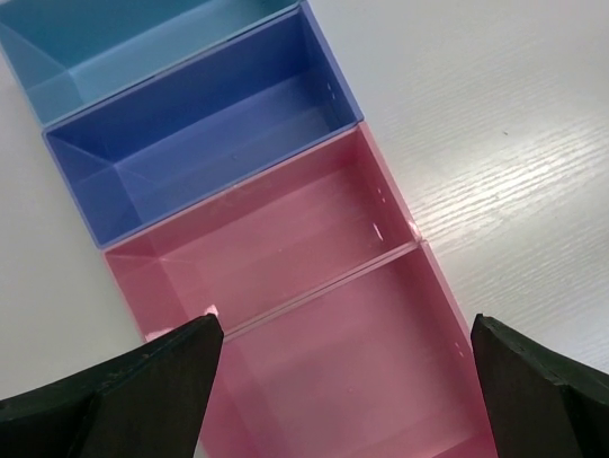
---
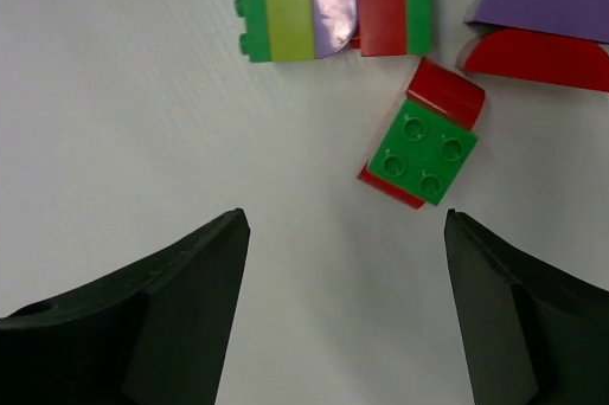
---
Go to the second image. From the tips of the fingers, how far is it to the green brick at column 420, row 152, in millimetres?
Around 44 mm.
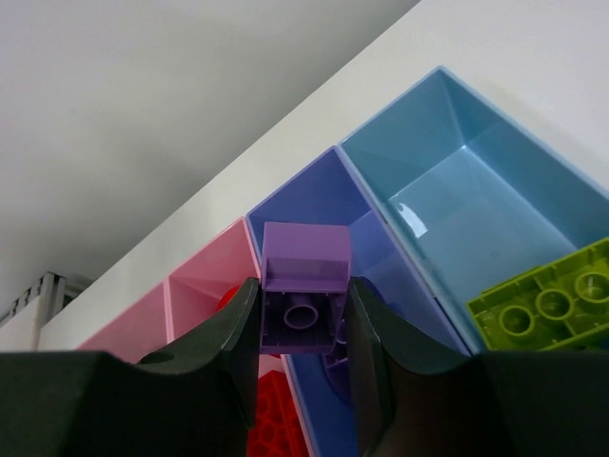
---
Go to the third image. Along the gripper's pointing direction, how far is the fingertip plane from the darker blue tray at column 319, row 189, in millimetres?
Around 100 mm.
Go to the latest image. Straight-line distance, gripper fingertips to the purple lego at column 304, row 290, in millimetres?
Around 18 mm.
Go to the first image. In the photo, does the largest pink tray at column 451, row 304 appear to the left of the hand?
No.
